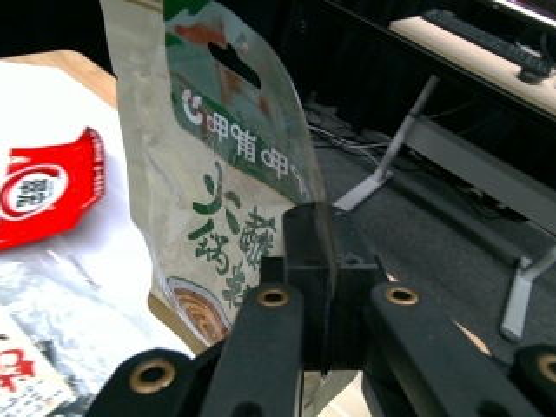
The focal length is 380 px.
Input: Find the distance between the pouch seen at column 219, row 157 and the surface at column 433, row 119. [centimetres] Digits only.
Output: 182.8
Input: What's the z-distance of the pouch seen at column 219, row 157 from the camera, in centimetres? Digits only.
Output: 12.1
Input: How far does the camera sit from the surface at column 539, row 270, in centimetres? Digits only.
Output: 152.6
Input: Estimate the camera's range to the surface at column 364, row 108. [centimetres] Digits only.
Output: 208.0
Input: Does the surface at column 270, row 155 appear deeper in the image than the surface at column 353, row 277?
Output: yes
